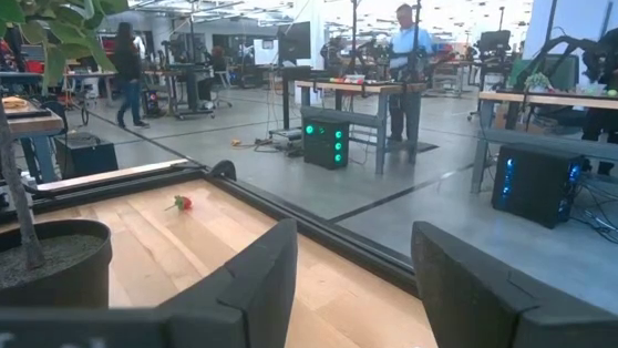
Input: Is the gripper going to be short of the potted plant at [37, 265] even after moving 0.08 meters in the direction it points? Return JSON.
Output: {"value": true}
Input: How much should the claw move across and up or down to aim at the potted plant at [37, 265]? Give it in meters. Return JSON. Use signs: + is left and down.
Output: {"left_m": 0.263, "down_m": 0.121}
